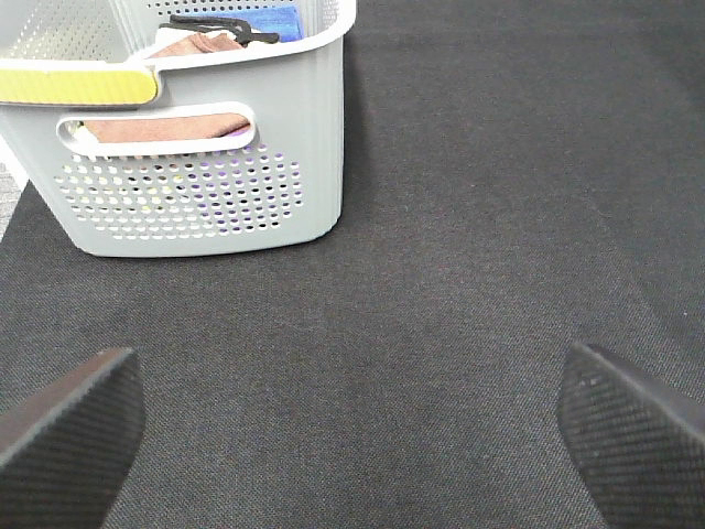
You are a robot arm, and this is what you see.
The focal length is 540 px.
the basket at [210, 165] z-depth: 35.7 cm.
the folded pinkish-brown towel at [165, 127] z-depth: 33.9 cm.
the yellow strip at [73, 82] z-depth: 29.4 cm.
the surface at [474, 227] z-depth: 45.4 cm.
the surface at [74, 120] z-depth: 32.5 cm.
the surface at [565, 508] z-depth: 31.8 cm.
